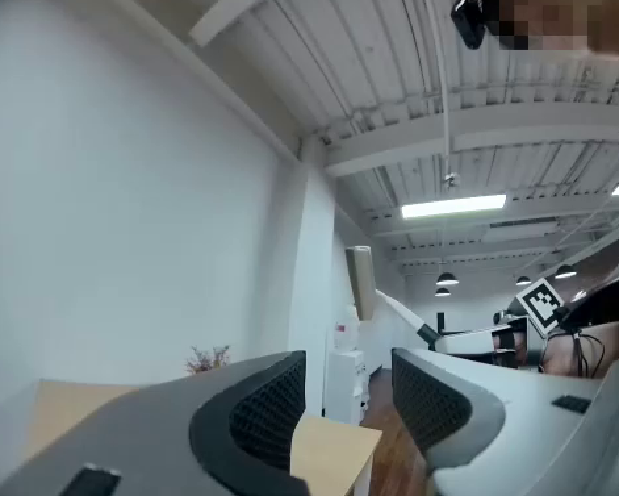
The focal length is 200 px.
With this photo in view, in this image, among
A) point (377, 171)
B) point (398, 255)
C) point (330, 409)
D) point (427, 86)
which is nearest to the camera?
point (427, 86)

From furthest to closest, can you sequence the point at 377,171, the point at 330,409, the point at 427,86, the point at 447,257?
the point at 447,257 > the point at 377,171 > the point at 330,409 > the point at 427,86

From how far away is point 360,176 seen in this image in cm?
258.9

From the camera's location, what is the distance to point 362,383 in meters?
1.83

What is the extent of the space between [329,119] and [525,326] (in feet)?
7.09

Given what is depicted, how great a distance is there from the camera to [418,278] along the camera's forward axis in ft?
16.80

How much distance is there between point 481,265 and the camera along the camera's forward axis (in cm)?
420.8

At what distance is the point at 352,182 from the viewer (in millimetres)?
2732

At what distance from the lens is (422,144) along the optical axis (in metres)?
1.46

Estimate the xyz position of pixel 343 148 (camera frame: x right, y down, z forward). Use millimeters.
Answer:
(329, -1056, 1942)

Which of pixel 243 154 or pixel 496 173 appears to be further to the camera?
pixel 496 173

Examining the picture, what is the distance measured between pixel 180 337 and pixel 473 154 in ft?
10.58

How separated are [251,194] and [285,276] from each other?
69.6 cm

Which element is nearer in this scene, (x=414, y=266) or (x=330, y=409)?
(x=330, y=409)

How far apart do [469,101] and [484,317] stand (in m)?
5.26

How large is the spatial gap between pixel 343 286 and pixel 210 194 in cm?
209.9

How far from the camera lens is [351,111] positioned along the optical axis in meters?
1.66

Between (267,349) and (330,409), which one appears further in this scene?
(330,409)

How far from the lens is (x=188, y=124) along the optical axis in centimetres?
108.6

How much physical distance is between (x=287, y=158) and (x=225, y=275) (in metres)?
1.22

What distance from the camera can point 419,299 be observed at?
16.217 feet

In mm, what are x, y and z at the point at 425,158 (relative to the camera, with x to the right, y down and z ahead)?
(1351, -1108, 2013)

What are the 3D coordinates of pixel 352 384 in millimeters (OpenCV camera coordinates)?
(380, 1356, 1683)
